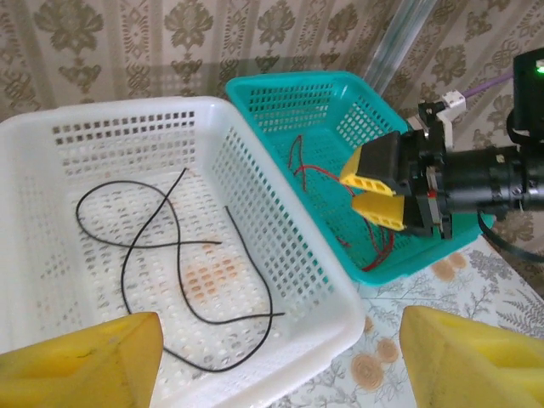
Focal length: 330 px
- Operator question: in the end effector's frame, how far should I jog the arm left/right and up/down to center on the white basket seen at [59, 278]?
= 21.3 centimeters left, 13.4 centimeters down
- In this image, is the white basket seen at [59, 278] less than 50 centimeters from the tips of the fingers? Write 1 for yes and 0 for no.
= 1
